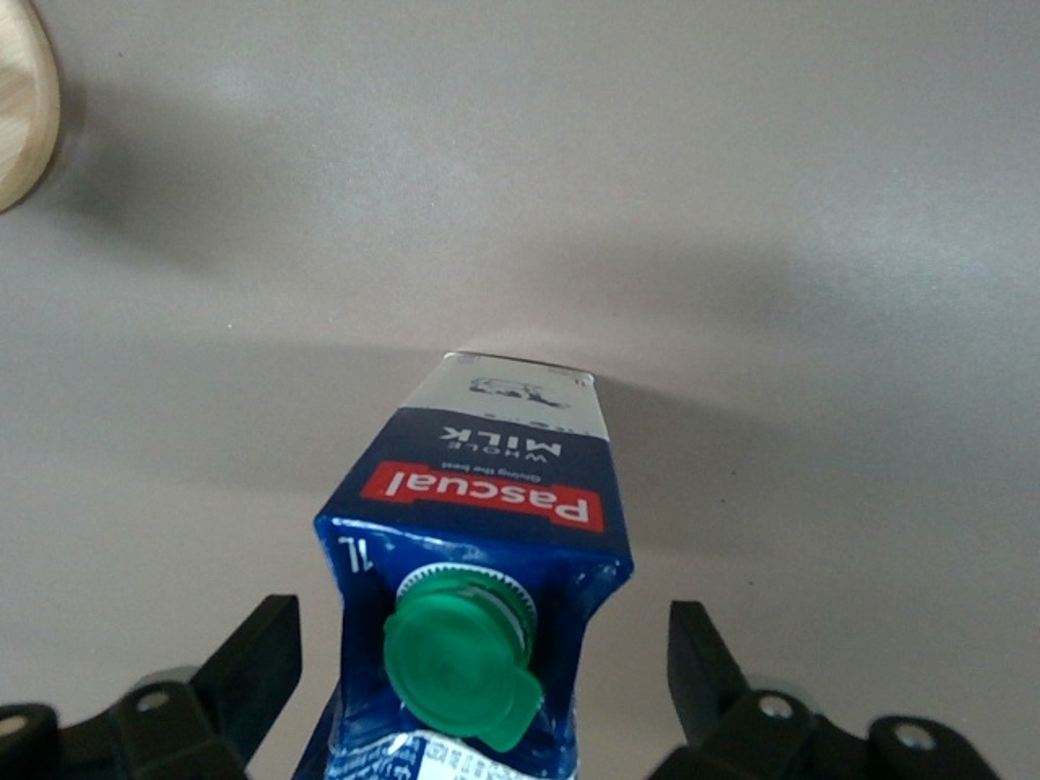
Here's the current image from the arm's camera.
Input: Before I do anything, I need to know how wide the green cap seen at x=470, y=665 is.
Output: 3.1 centimetres
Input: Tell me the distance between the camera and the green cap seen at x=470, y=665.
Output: 12.4 centimetres
